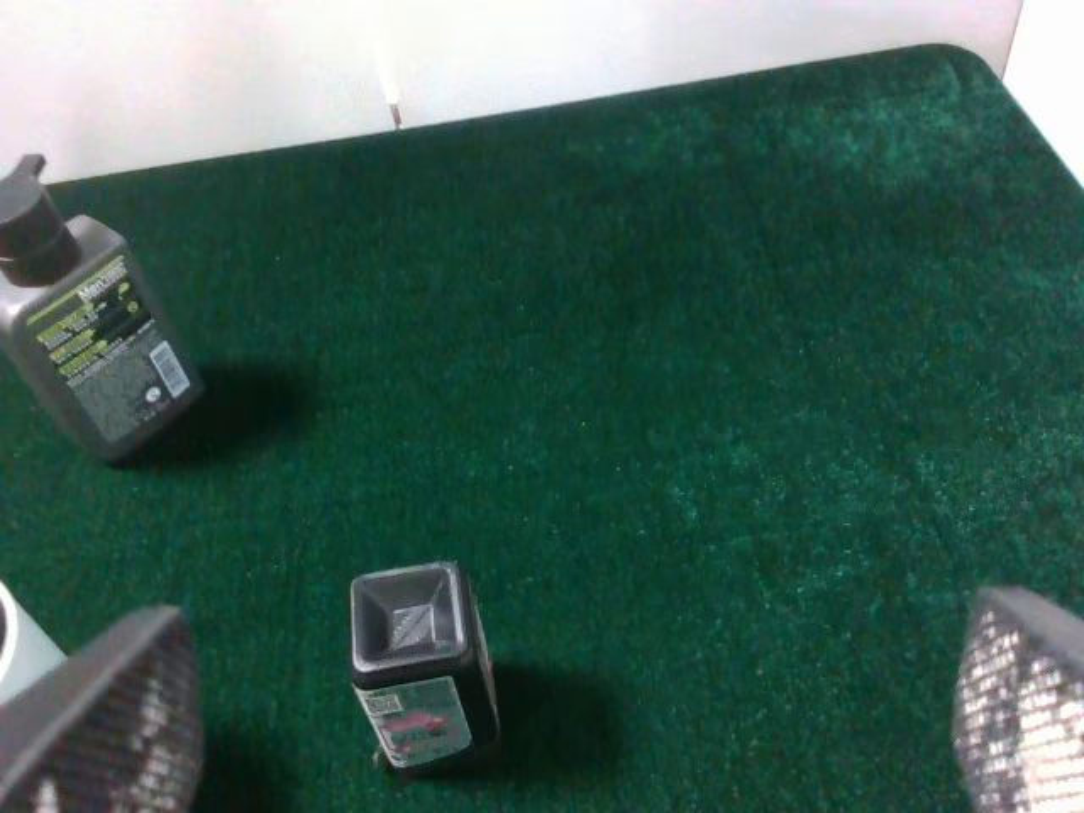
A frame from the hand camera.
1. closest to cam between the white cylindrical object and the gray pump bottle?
white cylindrical object
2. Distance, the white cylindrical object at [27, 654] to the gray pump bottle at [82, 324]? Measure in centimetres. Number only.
17.7
